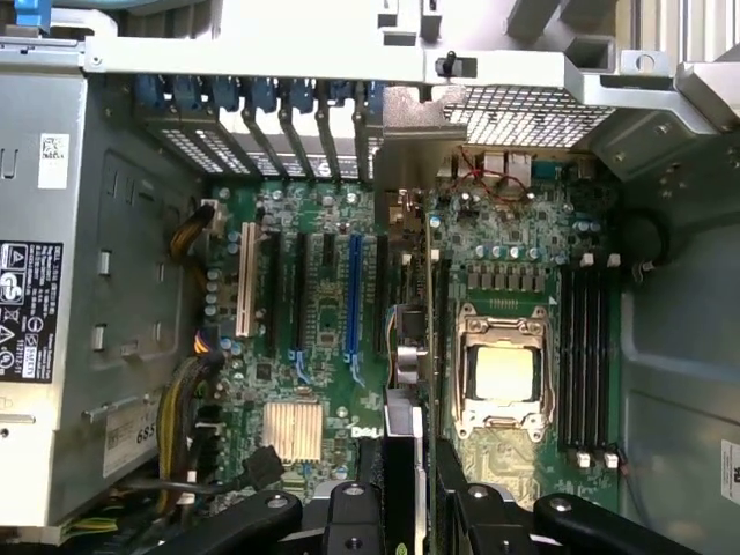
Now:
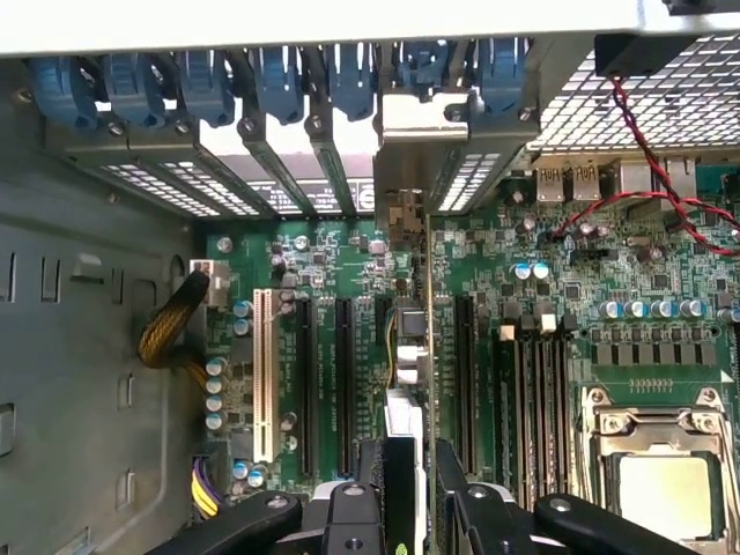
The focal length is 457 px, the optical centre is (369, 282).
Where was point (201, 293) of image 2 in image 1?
[210, 215]
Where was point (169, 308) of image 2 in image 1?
[190, 222]
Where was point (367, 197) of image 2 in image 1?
[324, 167]
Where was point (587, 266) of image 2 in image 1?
[468, 223]
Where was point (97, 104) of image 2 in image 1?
[164, 95]
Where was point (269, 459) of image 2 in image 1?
[246, 334]
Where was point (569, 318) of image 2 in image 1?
[447, 252]
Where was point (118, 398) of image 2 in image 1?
[155, 274]
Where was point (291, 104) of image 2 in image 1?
[270, 103]
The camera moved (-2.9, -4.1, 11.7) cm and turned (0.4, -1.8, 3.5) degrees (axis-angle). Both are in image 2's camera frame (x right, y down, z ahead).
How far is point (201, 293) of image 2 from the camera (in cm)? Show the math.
Same point in image 1: (210, 215)
Lens distortion: small
With the camera's turn undone = (210, 215) rotated by (-0.4, 1.8, -3.5) degrees = (222, 228)
Parallax in y = 228 − 293 = -65 px
Pixels from centre = 228 − 282 = -54 px
Depth = (focal length × move down − pixels from centre × move ahead) ÷ parallax = (457 × (-4.1) − (-54) × 11.7) ÷ (-65) = (-1873.7 − (-631.8)) ÷ (-65) = -1241.9 ÷ (-65) = 19.1 cm
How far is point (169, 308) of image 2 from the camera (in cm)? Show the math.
Same point in image 1: (190, 222)
Lens distortion: small
With the camera's turn undone = (190, 222) rotated by (-0.4, 1.8, -3.5) degrees = (203, 236)
Parallax in y = 236 − 308 = -72 px
Pixels from centre = 236 − 282 = -46 px
Depth = (focal length × move down − pixels from centre × move ahead) ÷ parallax = (457 × (-4.1) − (-46) × 11.7) ÷ (-72) = (-1873.7 − (-538.2)) ÷ (-72) = -1335.5 ÷ (-72) = 18.5 cm
